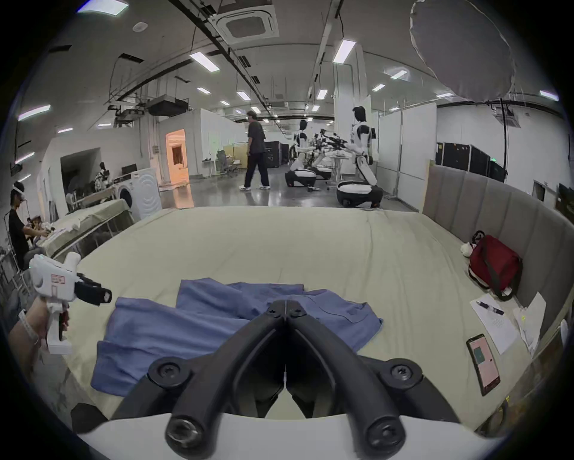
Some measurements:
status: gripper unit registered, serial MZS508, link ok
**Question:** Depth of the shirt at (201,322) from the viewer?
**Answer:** 1.0 ft

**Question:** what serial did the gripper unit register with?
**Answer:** MZS508

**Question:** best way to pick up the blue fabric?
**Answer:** Pinch an edge and lift slowly

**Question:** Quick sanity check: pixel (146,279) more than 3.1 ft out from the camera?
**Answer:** no

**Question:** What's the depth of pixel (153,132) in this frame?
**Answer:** 16.6 ft

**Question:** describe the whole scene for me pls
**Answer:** A bed with a pale cover and a grey padded headboard fills the foreground, with a crumpled blue cloth in front of the gripper. Behind it is a large bright indoor space with white robots and a person in dark clothes walking. At the left, someone's hand holds a white handheld gripper device.

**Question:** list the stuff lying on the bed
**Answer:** Blue cloth, red bag, phone, papers, pen, small plush-like item

